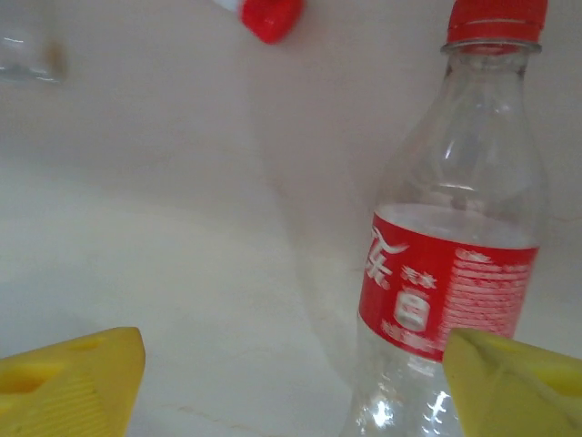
Prompt: From the camera's view, which side of the cap at (269,18) faces away from the bottle at (456,268), left or right, so a sideways reach there won't hit the bottle at (456,268)?
Response: left

Prompt: To guard the bottle at (456,268) against a sideways collision with the cap at (269,18), on which side of the bottle at (456,268) should a bumper go, right or left?
Response: left

